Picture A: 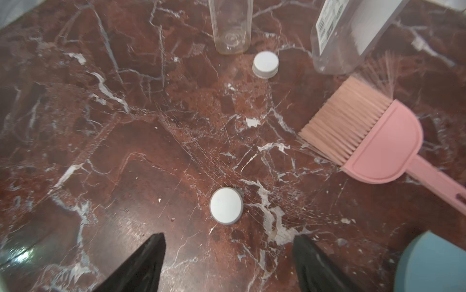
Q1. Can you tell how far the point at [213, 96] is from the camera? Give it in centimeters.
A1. 25.5 cm

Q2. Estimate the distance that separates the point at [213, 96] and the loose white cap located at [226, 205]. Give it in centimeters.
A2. 15.2 cm

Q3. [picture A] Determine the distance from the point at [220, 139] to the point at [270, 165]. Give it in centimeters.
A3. 7.5 cm

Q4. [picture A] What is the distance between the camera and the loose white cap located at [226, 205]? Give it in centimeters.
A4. 19.3 cm

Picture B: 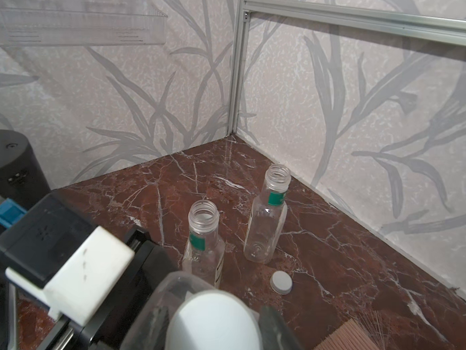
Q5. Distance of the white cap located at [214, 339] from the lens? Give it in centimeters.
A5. 7.2 cm

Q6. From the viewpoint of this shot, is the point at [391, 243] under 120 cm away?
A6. Yes

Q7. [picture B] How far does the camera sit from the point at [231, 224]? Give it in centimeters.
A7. 54.9 cm

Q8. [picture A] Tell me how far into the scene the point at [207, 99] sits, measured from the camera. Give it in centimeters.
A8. 25.4 cm

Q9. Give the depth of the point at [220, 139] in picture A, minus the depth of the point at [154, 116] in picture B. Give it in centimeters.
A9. -49.3 cm

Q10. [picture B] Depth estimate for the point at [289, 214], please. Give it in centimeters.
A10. 59.7 cm

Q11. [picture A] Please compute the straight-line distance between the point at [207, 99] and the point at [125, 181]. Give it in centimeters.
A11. 15.7 cm

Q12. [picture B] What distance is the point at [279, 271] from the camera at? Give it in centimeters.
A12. 47.0 cm

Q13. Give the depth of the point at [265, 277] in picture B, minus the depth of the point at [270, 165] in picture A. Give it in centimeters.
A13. 24.0 cm

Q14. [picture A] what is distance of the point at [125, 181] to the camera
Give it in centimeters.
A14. 22.2 cm

